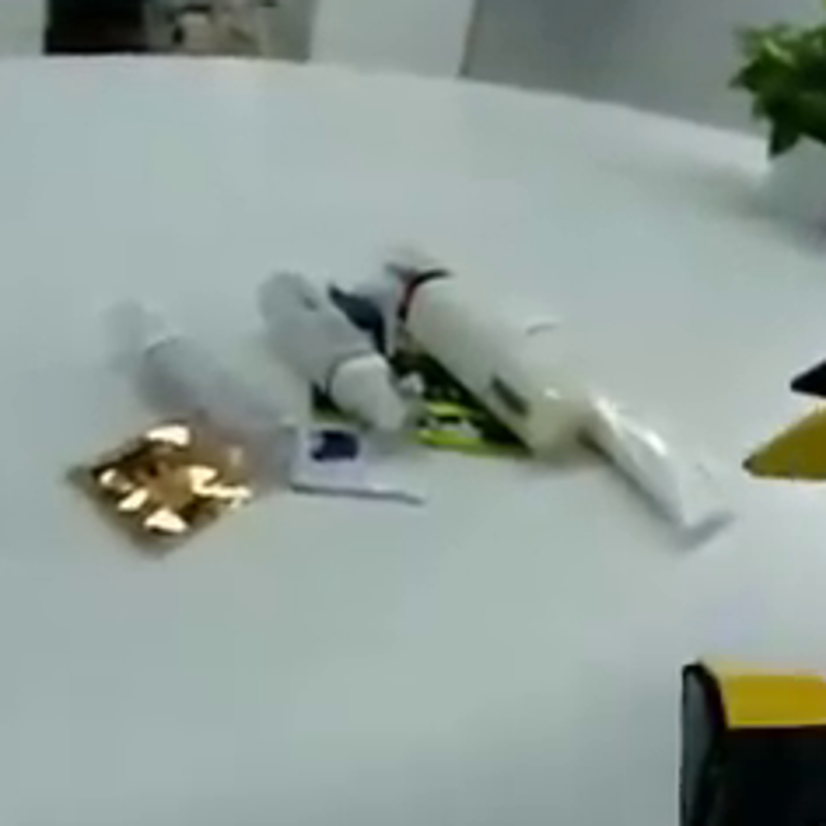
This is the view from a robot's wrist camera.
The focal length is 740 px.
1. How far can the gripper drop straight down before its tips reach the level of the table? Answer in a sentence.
I'd estimate 4.7 in.
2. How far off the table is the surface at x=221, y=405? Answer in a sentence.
Its height is 0.9 in.
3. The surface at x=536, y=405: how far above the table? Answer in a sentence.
It's 1.2 in up.
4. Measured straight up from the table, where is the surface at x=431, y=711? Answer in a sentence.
It's 0.0 in up.
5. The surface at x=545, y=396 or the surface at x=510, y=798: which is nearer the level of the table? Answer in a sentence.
It's the surface at x=510, y=798.
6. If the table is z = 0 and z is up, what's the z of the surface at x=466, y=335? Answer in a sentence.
Its height is 1.4 in.
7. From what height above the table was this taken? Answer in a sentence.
It's 9.0 in up.
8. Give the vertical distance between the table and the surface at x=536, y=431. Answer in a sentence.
Its height is 0.7 in.
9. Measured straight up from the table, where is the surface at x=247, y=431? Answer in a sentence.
Its height is 0.8 in.
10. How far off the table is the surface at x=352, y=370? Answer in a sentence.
It's 1.1 in up.
